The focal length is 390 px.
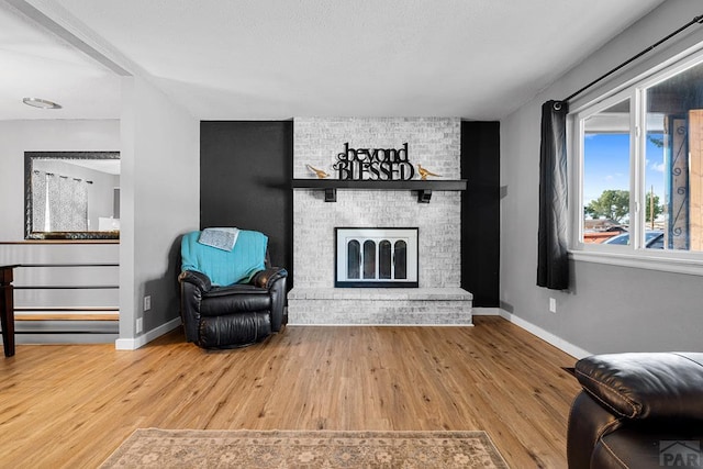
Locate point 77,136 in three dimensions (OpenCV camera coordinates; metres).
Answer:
(-3.45, -1.23, 4.92)

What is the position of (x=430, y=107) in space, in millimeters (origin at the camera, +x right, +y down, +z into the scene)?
(898, -1457, 4469)

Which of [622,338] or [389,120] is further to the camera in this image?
[389,120]

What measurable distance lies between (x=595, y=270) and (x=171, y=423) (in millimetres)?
3111

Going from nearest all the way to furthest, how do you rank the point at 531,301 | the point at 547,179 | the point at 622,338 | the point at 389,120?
1. the point at 622,338
2. the point at 547,179
3. the point at 531,301
4. the point at 389,120

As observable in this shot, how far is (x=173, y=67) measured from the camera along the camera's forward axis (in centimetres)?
338

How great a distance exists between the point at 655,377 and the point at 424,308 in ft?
11.1

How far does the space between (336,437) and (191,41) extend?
285 centimetres

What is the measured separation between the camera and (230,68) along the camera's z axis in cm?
341

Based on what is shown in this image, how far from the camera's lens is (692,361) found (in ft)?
3.80

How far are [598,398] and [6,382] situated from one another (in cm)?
352

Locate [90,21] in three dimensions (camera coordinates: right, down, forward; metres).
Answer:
(-1.75, -1.43, 2.62)

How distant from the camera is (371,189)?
4.75 metres

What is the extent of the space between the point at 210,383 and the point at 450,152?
3.76m

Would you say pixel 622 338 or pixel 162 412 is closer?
pixel 162 412

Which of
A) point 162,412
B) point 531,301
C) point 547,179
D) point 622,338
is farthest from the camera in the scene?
point 531,301

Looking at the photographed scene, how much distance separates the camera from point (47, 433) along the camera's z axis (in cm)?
202

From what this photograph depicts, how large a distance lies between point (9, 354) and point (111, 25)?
9.12 ft

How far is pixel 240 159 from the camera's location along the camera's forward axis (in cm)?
504

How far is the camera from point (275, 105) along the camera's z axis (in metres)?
4.43

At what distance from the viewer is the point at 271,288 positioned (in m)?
3.62

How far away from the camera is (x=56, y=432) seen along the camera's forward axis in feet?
6.66

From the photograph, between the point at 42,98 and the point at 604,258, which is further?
the point at 42,98
